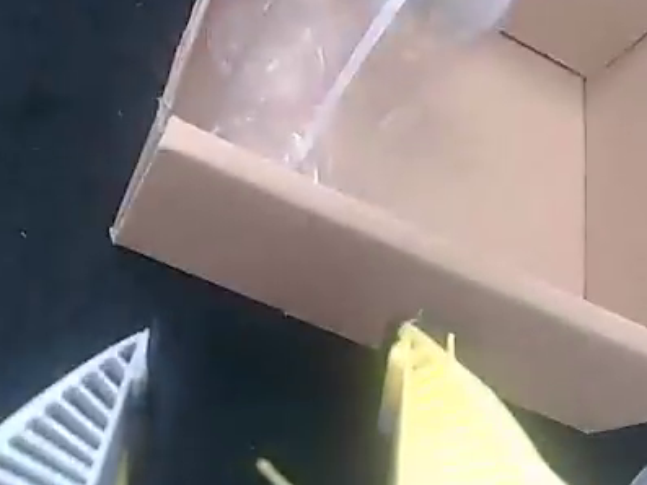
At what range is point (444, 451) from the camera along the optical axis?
9.8 centimetres

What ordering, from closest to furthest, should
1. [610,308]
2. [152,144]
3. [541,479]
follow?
1. [541,479]
2. [152,144]
3. [610,308]

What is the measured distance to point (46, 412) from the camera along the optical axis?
0.10 m

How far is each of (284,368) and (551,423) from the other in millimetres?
85

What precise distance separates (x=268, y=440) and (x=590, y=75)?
20.1cm

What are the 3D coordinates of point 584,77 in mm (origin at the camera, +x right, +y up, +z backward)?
(101, 65, -303)

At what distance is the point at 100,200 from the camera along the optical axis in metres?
0.19

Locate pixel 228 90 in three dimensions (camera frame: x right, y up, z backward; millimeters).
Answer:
(-28, 45, -215)

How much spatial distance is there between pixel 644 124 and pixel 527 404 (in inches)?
4.43

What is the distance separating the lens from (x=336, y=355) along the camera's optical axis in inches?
7.99

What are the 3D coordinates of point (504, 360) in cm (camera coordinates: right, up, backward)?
(4.7, -3.1, -20.0)

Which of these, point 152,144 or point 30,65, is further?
point 30,65

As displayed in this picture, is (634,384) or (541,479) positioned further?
(634,384)

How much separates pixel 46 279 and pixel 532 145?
7.11 inches

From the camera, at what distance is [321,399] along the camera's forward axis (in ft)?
0.64

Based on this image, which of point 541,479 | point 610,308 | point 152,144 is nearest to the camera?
point 541,479

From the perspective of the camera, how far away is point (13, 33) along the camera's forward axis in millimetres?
197

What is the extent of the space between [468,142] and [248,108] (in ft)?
0.29

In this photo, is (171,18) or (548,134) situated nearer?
(171,18)

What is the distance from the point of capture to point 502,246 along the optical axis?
24.9 centimetres

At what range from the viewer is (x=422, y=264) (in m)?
0.17

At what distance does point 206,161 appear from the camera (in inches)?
5.81
